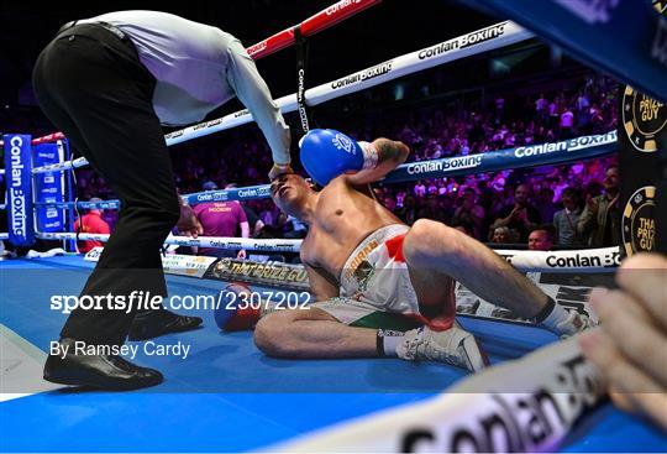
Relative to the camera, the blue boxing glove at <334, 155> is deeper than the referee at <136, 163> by 54 cm.
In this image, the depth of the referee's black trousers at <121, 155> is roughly 223 cm.
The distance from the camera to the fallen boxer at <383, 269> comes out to 249 cm.
